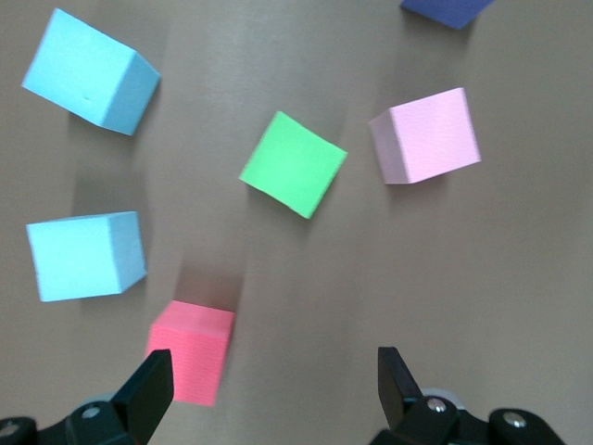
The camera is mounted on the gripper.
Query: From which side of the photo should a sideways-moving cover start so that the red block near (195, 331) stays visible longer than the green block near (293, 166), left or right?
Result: Right
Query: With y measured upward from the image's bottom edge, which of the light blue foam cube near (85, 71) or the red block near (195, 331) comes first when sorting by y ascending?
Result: The red block
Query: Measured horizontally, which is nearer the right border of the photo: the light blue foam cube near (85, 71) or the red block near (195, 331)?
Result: The red block
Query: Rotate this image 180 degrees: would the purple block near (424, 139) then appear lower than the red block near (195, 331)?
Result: Yes
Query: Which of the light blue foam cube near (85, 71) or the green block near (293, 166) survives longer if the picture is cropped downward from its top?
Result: The green block
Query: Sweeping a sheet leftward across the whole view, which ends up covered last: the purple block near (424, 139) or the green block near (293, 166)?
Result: The green block
